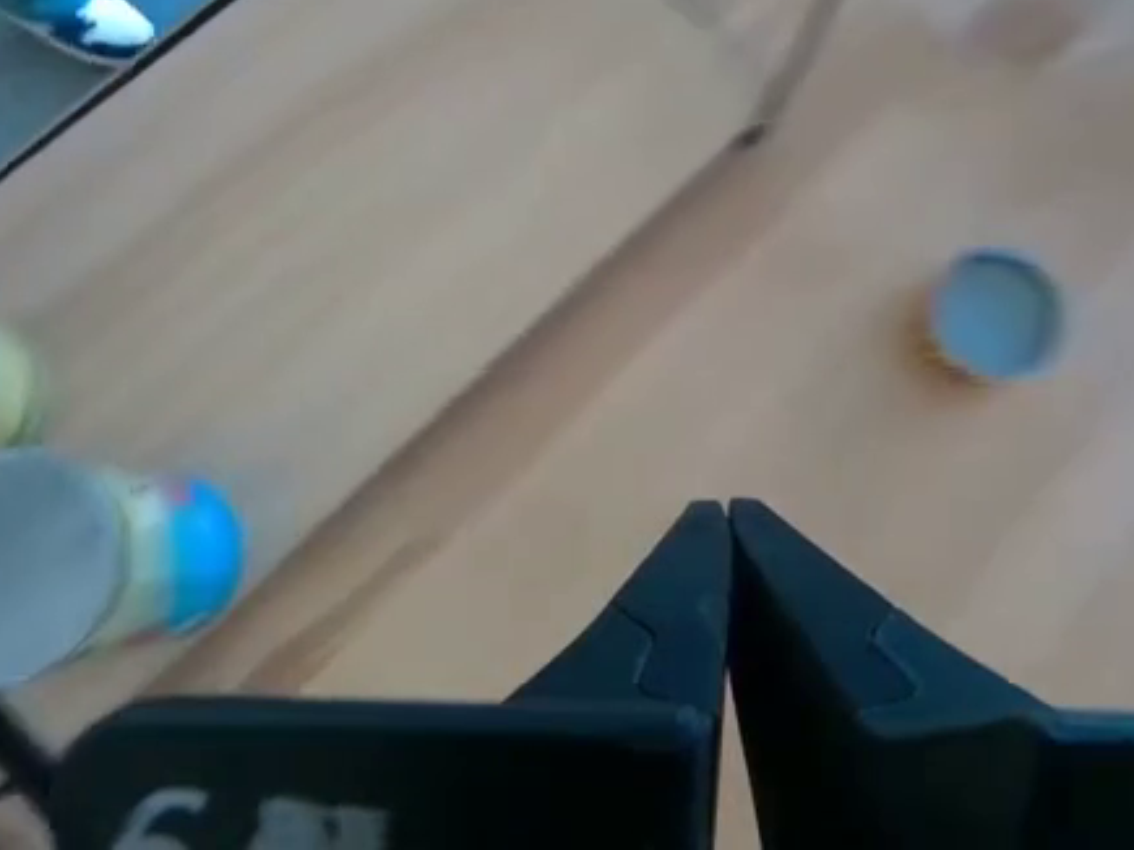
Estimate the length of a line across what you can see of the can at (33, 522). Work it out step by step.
True size ≈ 6.2 cm
Endpoints: (10, 449), (75, 655)
Size in the image = sqrt((75 - 10)^2 + (655 - 449)^2) = 216 px
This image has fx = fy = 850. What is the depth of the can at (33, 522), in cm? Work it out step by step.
Distance from the camera = focal length * true size / size in the image = 850 * 6.2 / 216 = 24.4 cm
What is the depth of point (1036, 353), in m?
0.394
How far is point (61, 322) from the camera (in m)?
0.342
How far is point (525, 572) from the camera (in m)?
0.386
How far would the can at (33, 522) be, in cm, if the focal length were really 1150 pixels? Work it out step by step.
Distance from the camera = focal length * true size / size in the image = 1150 * 6.2 / 216 = 33.0 cm
